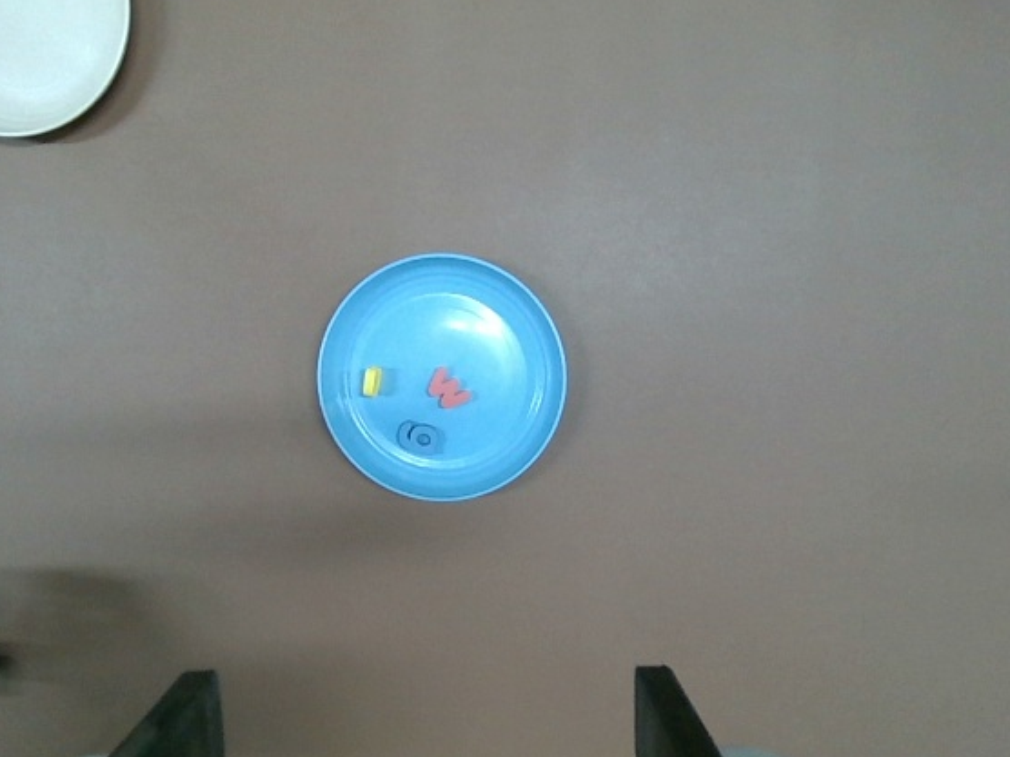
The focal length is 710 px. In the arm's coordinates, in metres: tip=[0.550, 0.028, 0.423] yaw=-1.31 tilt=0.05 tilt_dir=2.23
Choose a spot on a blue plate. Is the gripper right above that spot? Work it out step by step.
Blue plate: pixel (442, 356)
Spot straight below the gripper: (483, 425)
Offset right in the picture ≈ -0.034 m
Offset up in the picture ≈ 0.057 m
Picture right, in the arm's axes = (cos(yaw), sin(yaw)) = (cos(-1.31), sin(-1.31)) = (0.258, -0.966)
Picture up, in the arm's axes = (-sin(yaw), cos(yaw)) = (0.966, 0.258)
Move = offset right × picture right + offset up × picture up = -0.034 × (0.258, -0.966) + 0.057 × (0.966, 0.258) = (0.046, 0.048) m
New position = tip + move = (0.550, 0.028) + (0.046, 0.048) = (0.596, 0.076) m
Length of the move = √(0.046² + 0.048²) = 0.066 m
Lined up (within 0.02 m)? 0.066 ≥ 0.02, so no
